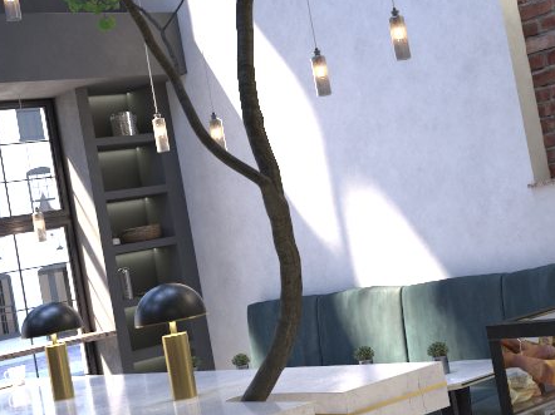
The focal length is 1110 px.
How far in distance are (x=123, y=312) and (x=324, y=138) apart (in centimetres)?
225

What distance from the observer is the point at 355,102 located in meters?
7.37

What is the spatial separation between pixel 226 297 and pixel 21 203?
1.73 metres

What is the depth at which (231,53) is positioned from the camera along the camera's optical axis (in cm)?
845

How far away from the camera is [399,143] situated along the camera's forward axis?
23.2 ft

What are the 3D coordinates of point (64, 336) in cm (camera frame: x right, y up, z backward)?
(-163, -100, -894)

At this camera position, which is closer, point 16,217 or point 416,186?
point 416,186

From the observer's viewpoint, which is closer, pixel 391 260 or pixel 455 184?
pixel 455 184

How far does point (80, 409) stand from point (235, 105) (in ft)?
14.4

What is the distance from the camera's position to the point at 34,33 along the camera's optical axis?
27.2ft

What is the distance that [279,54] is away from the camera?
26.2ft

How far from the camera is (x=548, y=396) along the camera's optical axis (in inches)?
83.7

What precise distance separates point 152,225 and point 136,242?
360mm

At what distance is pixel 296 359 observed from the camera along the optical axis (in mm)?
7927

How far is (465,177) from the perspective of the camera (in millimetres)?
6644

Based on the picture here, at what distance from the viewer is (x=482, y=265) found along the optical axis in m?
6.62

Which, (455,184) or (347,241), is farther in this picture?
(347,241)

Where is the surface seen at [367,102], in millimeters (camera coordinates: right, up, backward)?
(590, 693, -7279)

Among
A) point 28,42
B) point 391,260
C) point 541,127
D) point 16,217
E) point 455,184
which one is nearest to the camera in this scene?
point 541,127

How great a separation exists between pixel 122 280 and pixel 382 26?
3.15 m

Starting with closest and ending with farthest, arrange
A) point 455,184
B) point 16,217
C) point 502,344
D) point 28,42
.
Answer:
point 502,344 → point 455,184 → point 28,42 → point 16,217

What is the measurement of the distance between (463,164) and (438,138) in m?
0.26

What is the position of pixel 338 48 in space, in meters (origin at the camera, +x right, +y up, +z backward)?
(0.41, 1.07, -7.45)
